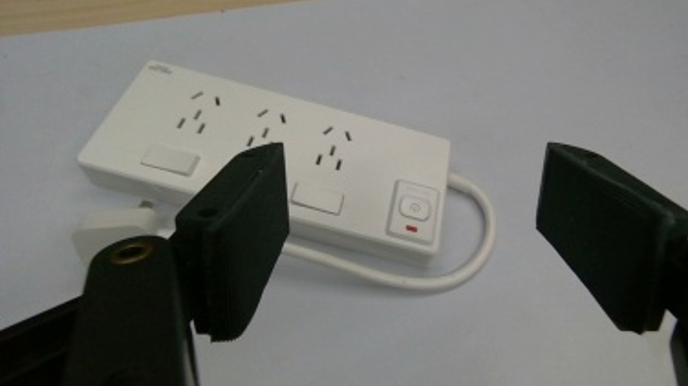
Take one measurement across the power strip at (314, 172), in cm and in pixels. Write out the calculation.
Actual size ≈ 20.9 cm
Edge pixels: (106, 117), (442, 207)
Size in pixels = sqrt((442 - 106)^2 + (207 - 117)^2) = 348 px
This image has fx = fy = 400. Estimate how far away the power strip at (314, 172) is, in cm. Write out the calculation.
Depth = focal length * actual size / size in pixels = 400 * 20.9 / 348 = 24.0 cm
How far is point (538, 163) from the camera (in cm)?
30.7
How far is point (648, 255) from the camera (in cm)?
7.3
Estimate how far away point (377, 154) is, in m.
0.256
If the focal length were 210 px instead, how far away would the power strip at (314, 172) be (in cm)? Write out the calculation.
Depth = focal length * actual size / size in pixels = 210 * 20.9 / 348 = 12.6 cm
